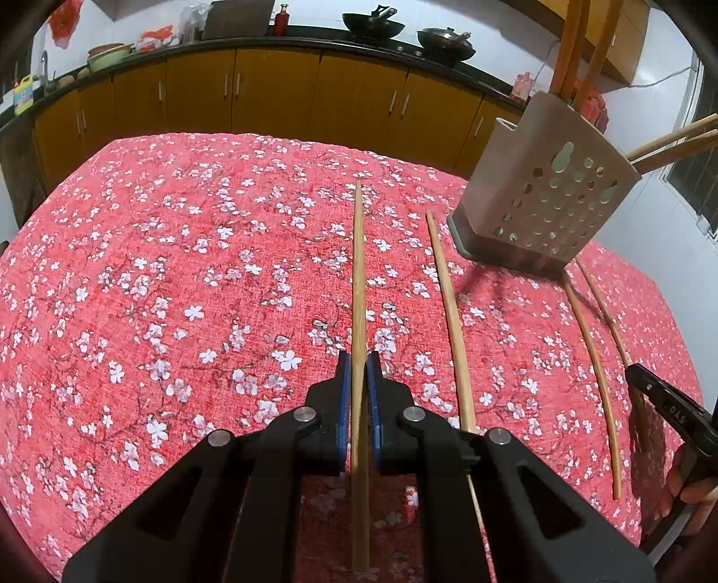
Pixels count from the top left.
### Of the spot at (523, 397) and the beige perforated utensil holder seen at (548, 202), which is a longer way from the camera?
beige perforated utensil holder seen at (548, 202)

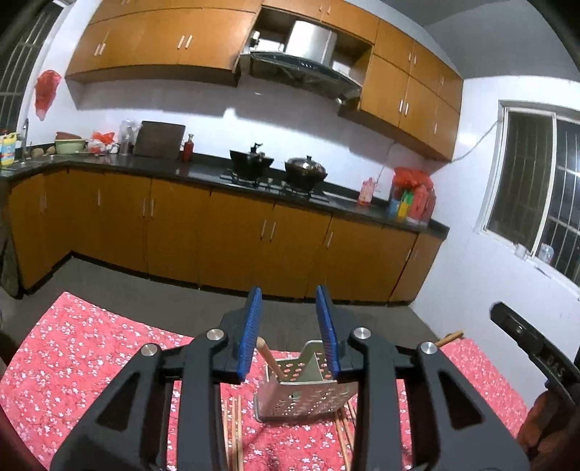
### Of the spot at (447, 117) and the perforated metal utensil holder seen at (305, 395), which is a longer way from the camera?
spot at (447, 117)

